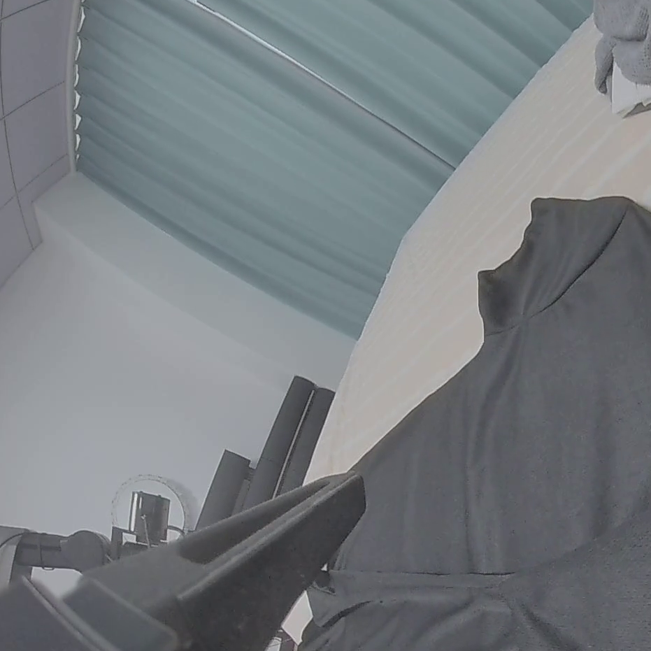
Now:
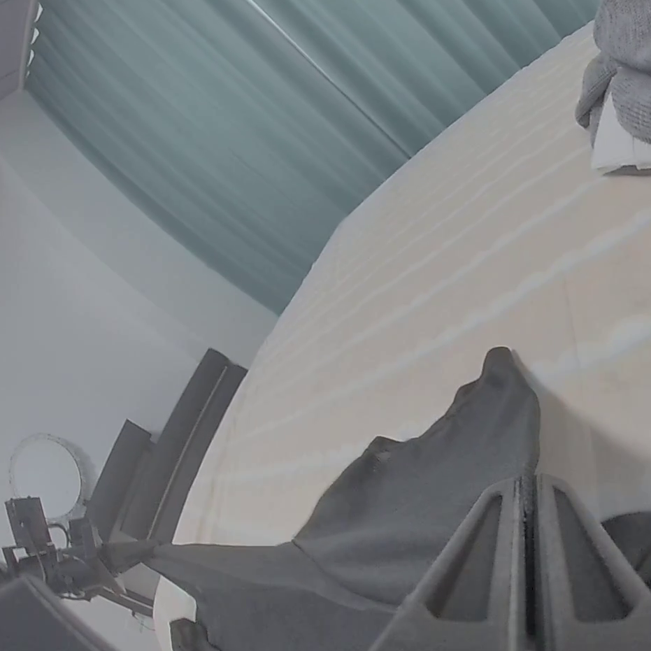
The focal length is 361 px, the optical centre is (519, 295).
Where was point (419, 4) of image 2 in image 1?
[437, 29]
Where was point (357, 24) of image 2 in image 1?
[385, 58]
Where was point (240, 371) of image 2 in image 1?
[327, 392]
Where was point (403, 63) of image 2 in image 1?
[434, 85]
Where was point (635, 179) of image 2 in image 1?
[645, 113]
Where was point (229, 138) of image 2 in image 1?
[286, 182]
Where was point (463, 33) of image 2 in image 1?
[482, 47]
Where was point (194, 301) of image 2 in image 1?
[275, 335]
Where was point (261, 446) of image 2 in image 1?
[379, 404]
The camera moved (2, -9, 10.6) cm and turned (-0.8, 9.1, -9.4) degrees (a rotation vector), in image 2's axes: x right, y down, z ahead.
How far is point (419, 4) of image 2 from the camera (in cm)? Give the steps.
In image 1: (437, 29)
Lens distortion: too large to triangulate
Depth by eye ≈ 103.9 cm
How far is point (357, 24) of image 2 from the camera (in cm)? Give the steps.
In image 1: (385, 58)
Lens distortion: too large to triangulate
Depth by eye ≈ 107.6 cm
